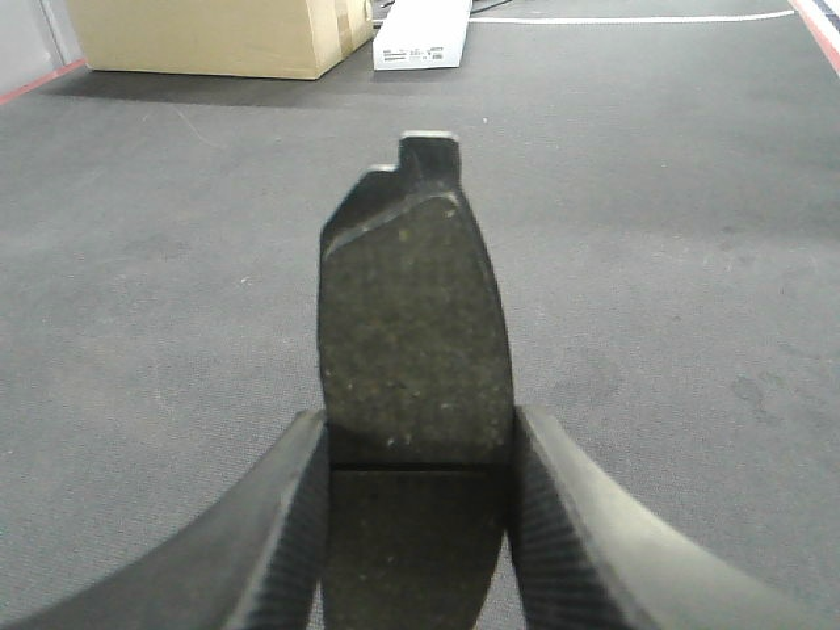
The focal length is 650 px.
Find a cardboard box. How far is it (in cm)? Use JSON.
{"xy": [240, 38], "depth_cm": 104.6}
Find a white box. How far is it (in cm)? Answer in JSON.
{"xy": [424, 32], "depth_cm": 106.4}
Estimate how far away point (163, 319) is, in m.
0.56
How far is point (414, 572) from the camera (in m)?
0.12
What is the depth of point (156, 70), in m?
1.13
